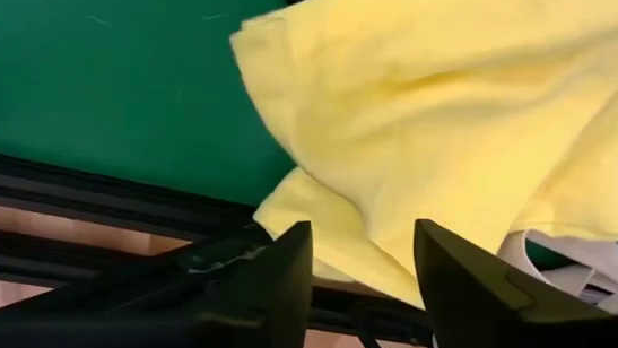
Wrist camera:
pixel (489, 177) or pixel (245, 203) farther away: pixel (245, 203)
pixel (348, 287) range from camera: 23.4 cm
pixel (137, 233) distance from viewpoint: 22.0 cm
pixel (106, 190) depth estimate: 20.2 cm
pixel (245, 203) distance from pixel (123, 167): 6.8 cm
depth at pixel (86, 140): 19.7 cm
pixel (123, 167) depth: 20.4 cm
